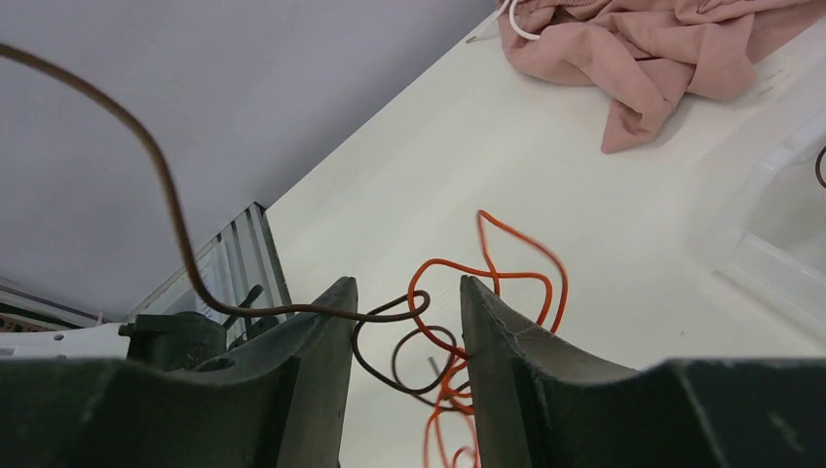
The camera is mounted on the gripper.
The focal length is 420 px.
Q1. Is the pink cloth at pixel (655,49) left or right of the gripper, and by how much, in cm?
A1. Just about 20.3 cm to the right.

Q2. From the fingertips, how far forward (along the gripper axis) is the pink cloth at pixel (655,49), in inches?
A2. 10.1 in ahead.

